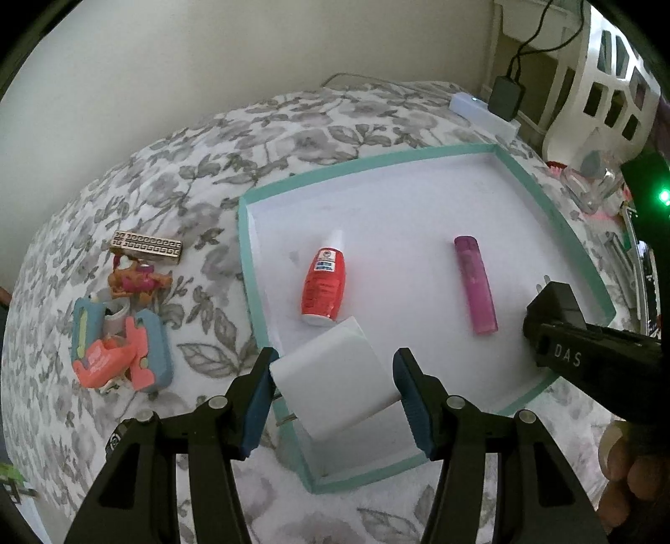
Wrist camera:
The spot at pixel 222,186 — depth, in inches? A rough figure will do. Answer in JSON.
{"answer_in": 10}
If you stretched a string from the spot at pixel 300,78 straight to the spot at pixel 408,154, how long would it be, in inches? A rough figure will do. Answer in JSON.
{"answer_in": 13}
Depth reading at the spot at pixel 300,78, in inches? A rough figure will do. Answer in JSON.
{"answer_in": 14}
